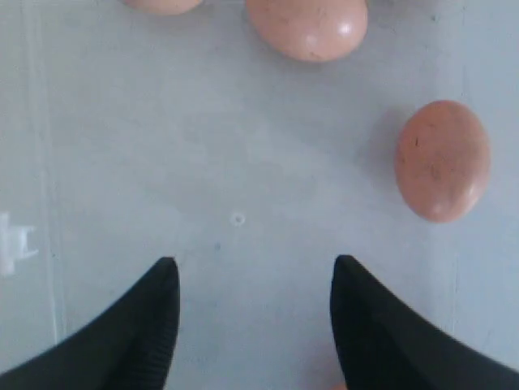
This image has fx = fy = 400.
**The brown egg at pixel x=442, y=158 — depth, in cm?**
18.3

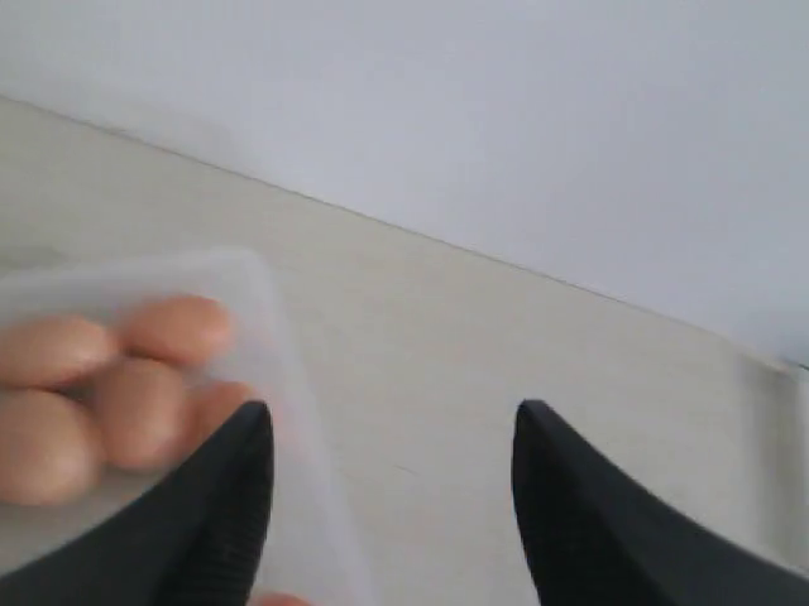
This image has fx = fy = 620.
**The brown egg at pixel x=54, y=350 — depth, in cm?**
29.3

